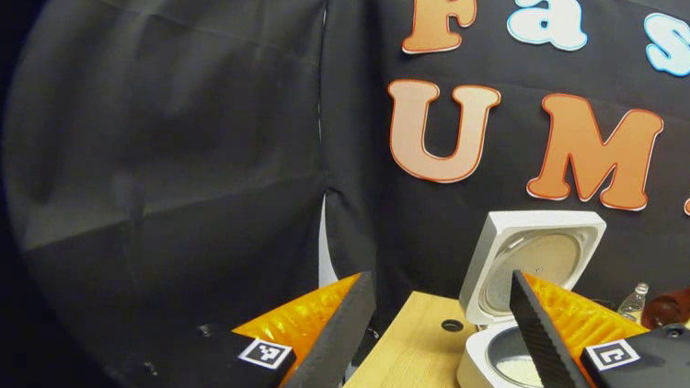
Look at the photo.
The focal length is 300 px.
Prompt: Depth-wise, which is further back, pixel (419, 179) or pixel (537, 171)?
Response: Pixel (419, 179)

Prompt: Looking at this photo, what's the depth of pixel (271, 241)?
Response: About 80.4 cm

Prompt: What's the depth of pixel (549, 190) in this frame?
Response: About 62.2 cm

Prompt: Give me the depth of pixel (496, 280).
Response: About 37.0 cm

Prompt: How far do you reckon pixel (271, 241) is from pixel (496, 280)?
Response: About 60.3 cm

